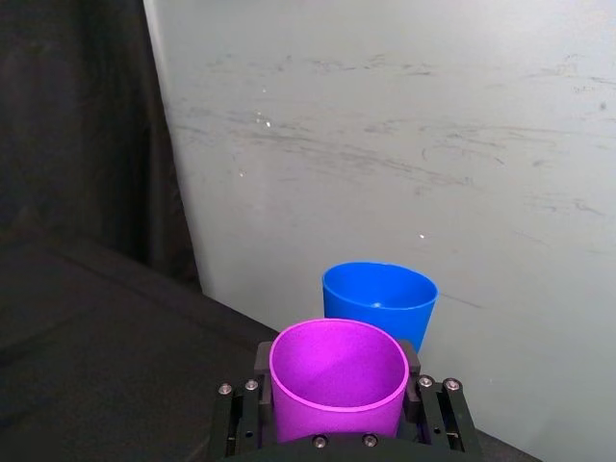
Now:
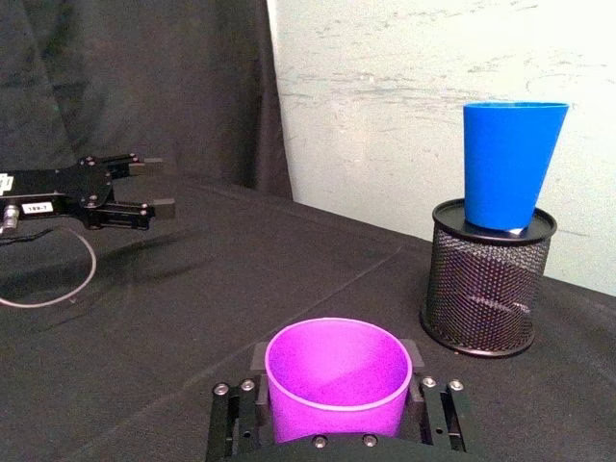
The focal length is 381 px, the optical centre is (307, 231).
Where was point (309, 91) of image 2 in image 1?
[204, 127]
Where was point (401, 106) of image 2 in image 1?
[300, 156]
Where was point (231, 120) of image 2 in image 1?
[112, 162]
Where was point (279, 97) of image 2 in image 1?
[170, 130]
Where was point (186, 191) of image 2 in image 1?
[46, 263]
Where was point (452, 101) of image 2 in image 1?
[351, 159]
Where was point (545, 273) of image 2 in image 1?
[446, 338]
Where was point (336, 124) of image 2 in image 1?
[234, 166]
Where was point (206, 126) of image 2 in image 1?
[79, 171]
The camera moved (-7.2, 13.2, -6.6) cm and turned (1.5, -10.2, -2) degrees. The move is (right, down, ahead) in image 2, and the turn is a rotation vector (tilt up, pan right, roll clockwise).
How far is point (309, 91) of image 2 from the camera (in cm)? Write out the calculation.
Match in image 1: (204, 127)
Lens distortion: small
Corrected for the turn = (204, 127) rotated by (-1.5, 10.2, 2) degrees = (278, 138)
Disparity in y = 138 - 91 = 47 px
Pixels from centre = 138 - 231 = -93 px
Depth = (focal length × move down - pixels from centre × move ahead) / disparity = (381 × 13.2 - (-93) × (-6.6)) / 47 = (5029.2 - 613.8) / 47 = 4415.4 / 47 = 93.9 cm
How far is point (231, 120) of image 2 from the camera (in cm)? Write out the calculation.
Match in image 1: (112, 162)
Lens distortion: small
Corrected for the turn = (112, 162) rotated by (-1.5, 10.2, 2) degrees = (194, 172)
Disparity in y = 172 - 120 = 52 px
Pixels from centre = 172 - 231 = -59 px
Depth = (focal length × move down - pixels from centre × move ahead) / disparity = (381 × 13.2 - (-59) × (-6.6)) / 52 = (5029.2 - 389.4) / 52 = 4639.8 / 52 = 89.2 cm
